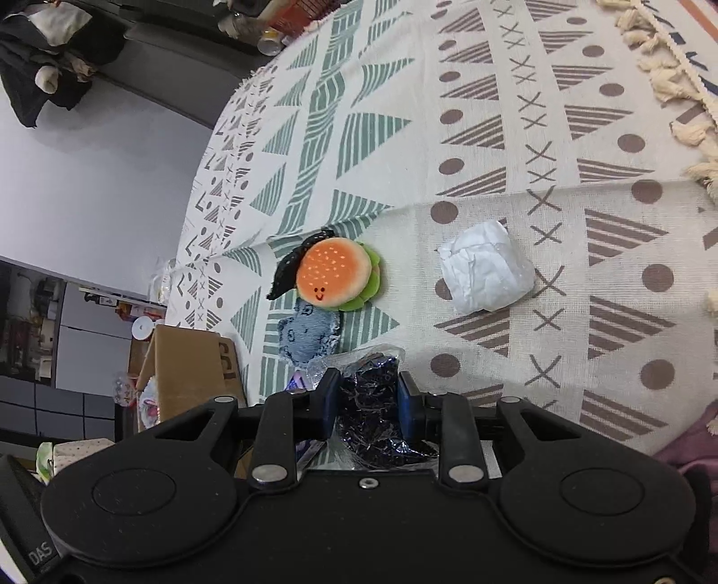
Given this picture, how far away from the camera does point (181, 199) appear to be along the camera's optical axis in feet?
4.231

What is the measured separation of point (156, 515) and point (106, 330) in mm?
2576

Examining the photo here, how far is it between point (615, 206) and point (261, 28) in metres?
0.770

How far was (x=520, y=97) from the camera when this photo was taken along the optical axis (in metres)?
0.175

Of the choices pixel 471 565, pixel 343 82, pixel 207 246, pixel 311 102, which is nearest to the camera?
pixel 471 565

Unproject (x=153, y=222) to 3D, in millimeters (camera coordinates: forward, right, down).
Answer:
(1192, -915, -315)

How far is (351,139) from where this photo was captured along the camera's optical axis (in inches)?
10.12

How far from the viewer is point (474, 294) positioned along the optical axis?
0.152 meters

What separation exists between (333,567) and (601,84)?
24.8 cm

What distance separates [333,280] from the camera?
0.668 ft

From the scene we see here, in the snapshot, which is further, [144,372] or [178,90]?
[178,90]

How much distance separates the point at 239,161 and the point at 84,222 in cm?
107.9

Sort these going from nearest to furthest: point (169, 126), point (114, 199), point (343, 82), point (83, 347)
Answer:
point (343, 82), point (114, 199), point (169, 126), point (83, 347)

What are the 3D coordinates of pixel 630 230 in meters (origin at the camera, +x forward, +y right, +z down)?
(0.121, 0.124, -0.031)

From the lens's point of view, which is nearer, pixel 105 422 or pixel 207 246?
pixel 207 246

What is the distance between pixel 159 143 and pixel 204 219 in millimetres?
1113

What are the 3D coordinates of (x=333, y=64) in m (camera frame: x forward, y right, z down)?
(0.336, -0.043, -0.280)

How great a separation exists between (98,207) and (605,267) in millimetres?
1518

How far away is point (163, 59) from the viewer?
880 mm

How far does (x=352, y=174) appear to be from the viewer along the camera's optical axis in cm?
24.9

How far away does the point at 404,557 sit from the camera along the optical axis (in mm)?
38

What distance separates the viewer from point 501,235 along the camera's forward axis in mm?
150
